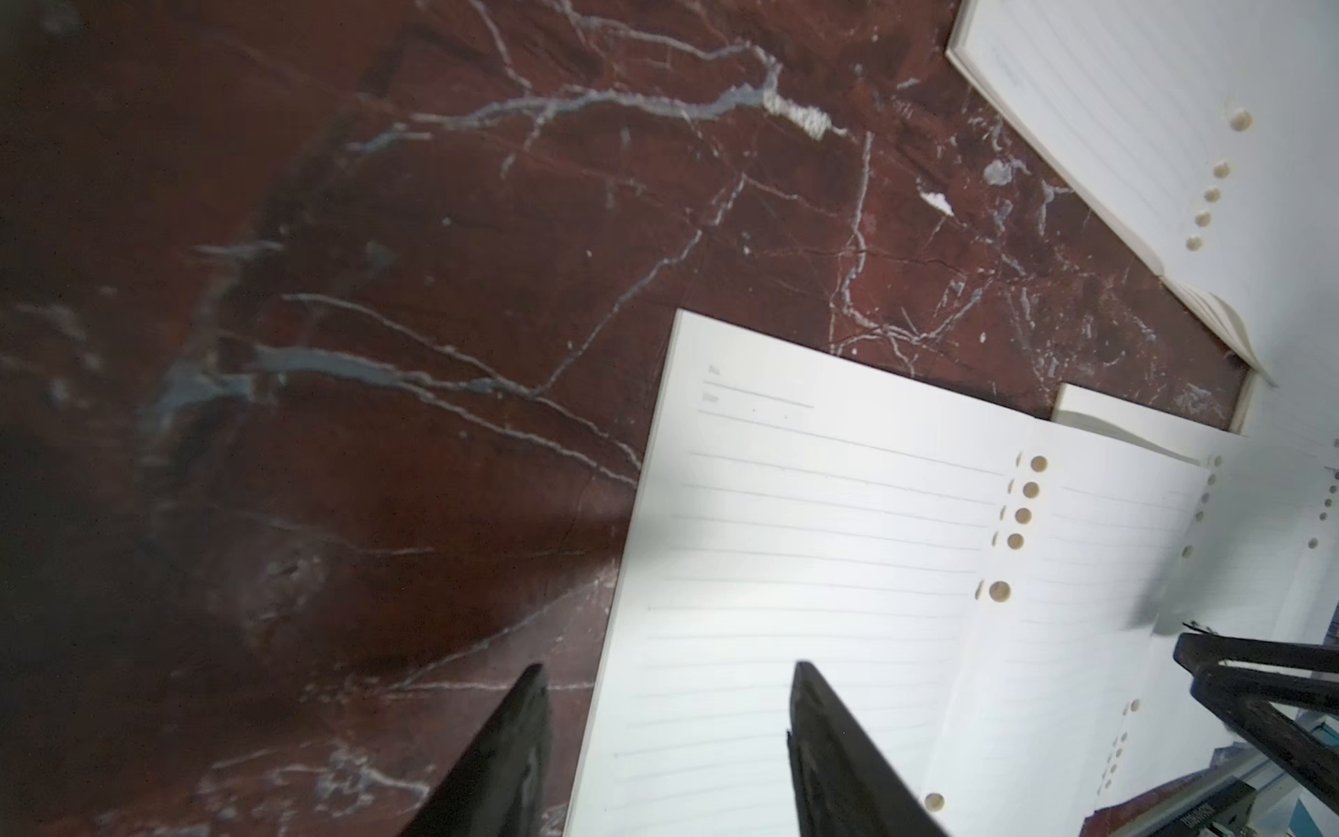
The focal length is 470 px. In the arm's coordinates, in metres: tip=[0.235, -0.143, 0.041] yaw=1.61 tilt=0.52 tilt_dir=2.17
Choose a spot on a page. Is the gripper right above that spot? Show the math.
Page: pixel (825, 486)
Spot straight below the gripper: (620, 606)
Error right in the image ≈ 0.064 m
Error up in the image ≈ 0.021 m
Image right, in the arm's axes = (cos(yaw), sin(yaw)) = (cos(1.61), sin(1.61)) = (-0.039, 0.999)
Image up, in the arm's axes = (-sin(yaw), cos(yaw)) = (-0.999, -0.039)
Move = error right · image right + error up · image up = 0.064 · (-0.039, 0.999) + 0.021 · (-0.999, -0.039) = (-0.023, 0.063) m
Goal = tip + move = (0.235, -0.143) + (-0.023, 0.063) = (0.212, -0.080) m
Length of the move = √((-0.023)² + 0.063²) = 0.067 m
Lined up (within 0.02 m)? 0.067 ≥ 0.02, so no
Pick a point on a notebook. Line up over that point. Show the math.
Notebook: pixel (909, 536)
Spot straight below the gripper: (620, 606)
Error right in the image ≈ 0.102 m
Error up in the image ≈ -0.001 m
Image right, in the arm's axes = (cos(yaw), sin(yaw)) = (cos(1.61), sin(1.61)) = (-0.039, 0.999)
Image up, in the arm's axes = (-sin(yaw), cos(yaw)) = (-0.999, -0.039)
Move = error right · image right + error up · image up = 0.102 · (-0.039, 0.999) + (-0.001) · (-0.999, -0.039) = (-0.003, 0.102) m
Goal = tip + move = (0.235, -0.143) + (-0.003, 0.102) = (0.232, -0.041) m
Length of the move = √((-0.003)² + 0.102²) = 0.102 m
Lined up already (within 0.02 m)? 0.102 ≥ 0.02, so no
